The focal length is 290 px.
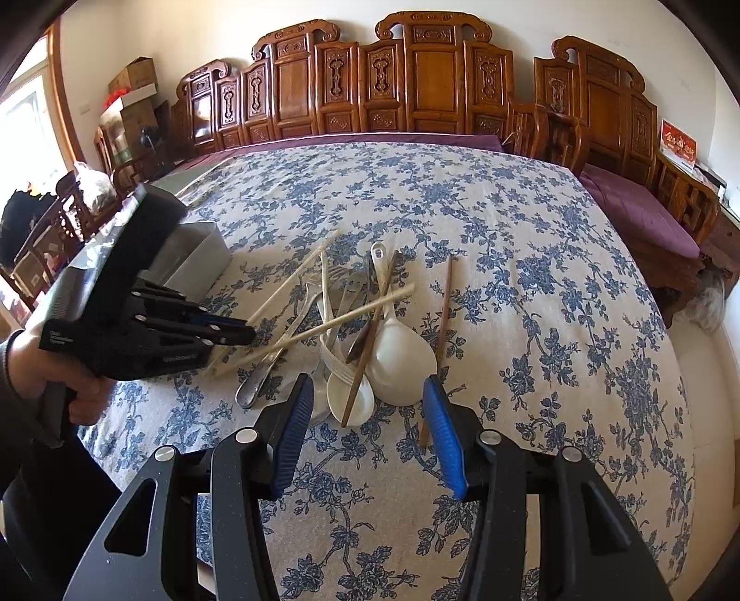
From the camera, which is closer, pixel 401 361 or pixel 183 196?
pixel 401 361

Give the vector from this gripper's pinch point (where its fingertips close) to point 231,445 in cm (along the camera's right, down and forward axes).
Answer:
(-4.1, 0.3, -5.9)

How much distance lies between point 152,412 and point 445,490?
10.34 inches

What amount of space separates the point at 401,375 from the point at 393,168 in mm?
439

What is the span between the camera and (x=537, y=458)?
0.227 ft

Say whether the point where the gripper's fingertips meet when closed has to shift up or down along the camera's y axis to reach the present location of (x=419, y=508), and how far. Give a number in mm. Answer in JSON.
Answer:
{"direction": "down", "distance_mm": 89}

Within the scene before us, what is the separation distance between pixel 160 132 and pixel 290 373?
7.165 feet

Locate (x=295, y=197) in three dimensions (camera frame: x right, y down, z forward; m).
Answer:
(-0.123, -0.194, 0.447)

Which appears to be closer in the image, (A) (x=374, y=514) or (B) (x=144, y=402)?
(A) (x=374, y=514)

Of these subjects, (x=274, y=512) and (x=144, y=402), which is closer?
(x=274, y=512)

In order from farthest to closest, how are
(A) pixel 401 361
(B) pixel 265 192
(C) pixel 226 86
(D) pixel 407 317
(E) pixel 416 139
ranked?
1. (C) pixel 226 86
2. (E) pixel 416 139
3. (B) pixel 265 192
4. (D) pixel 407 317
5. (A) pixel 401 361

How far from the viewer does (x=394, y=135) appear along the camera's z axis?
3.373 ft

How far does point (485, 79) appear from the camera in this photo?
845mm

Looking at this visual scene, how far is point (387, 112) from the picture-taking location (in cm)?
107.1

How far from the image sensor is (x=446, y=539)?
13.2 cm

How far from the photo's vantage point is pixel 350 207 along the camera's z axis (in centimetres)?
39.5

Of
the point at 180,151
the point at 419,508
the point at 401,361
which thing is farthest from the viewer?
the point at 180,151

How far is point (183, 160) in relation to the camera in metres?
1.431

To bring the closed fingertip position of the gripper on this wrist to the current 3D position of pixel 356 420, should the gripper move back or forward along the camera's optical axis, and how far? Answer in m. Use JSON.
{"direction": "forward", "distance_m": 0.048}

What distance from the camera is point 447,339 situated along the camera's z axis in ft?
0.771

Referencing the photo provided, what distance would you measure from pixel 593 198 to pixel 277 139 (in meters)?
1.483

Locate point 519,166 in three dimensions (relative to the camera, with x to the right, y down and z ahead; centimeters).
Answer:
(32.9, -31.8, 50.0)

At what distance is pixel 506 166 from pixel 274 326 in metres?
0.548

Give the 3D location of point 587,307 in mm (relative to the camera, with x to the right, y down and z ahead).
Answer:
(234, -5, 239)

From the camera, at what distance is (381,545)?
134mm

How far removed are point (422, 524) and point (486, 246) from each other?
29.4cm

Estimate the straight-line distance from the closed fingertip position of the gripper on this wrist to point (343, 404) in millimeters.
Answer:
65
